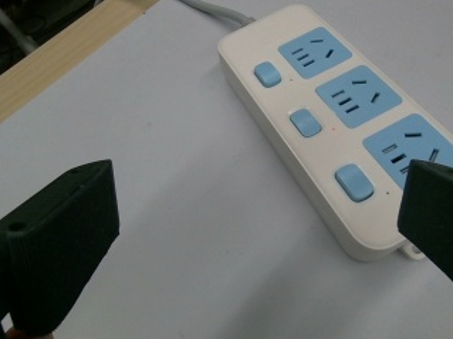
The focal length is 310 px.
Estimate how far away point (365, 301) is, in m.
0.15
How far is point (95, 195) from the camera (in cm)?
8.2
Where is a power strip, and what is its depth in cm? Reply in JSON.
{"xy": [347, 129], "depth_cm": 16.2}
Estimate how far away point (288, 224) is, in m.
0.17
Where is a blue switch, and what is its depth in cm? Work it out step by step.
Location: (351, 179)
Edge pixels: (343, 167), (366, 198)
Apparent size = √((366 − 343)² + (198 − 167)²) = 39 px
True size ≈ 1.8 cm
Depth = focal length × true size ÷ apparent size = 310 × 1.8 ÷ 39 = 14.3 cm
